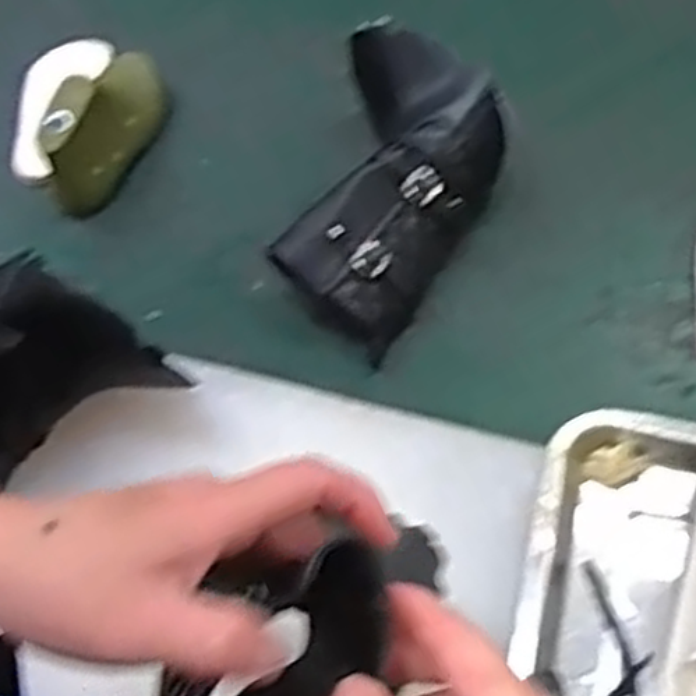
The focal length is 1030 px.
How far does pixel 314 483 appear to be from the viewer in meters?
0.336

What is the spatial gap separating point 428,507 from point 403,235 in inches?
8.22

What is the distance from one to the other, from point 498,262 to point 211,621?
497 millimetres

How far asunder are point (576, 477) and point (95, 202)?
16.07 inches

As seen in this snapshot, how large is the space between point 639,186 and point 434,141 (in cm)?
19.4

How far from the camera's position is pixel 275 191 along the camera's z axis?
2.590ft

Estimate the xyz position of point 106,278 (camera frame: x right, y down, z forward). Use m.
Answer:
(-0.172, -0.050, 0.755)

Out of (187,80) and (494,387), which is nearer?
(494,387)

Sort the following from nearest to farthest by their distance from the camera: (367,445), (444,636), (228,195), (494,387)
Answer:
1. (444,636)
2. (367,445)
3. (494,387)
4. (228,195)

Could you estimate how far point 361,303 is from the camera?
2.273 ft

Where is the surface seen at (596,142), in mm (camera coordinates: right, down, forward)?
(200, -165, 824)

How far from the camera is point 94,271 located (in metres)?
0.757

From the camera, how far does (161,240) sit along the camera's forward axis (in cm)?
77.2

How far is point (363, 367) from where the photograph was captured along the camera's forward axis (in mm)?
695

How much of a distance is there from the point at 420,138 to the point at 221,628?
0.490m

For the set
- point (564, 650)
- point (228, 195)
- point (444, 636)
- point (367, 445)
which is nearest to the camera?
point (444, 636)

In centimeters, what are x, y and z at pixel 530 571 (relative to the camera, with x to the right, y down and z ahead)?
(10.0, 12.3, 56.0)

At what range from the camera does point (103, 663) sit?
0.300 m

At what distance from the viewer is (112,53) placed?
2.786ft

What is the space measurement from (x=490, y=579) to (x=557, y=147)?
38.7 centimetres

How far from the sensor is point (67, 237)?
766 millimetres

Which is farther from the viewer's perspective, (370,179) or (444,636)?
(370,179)
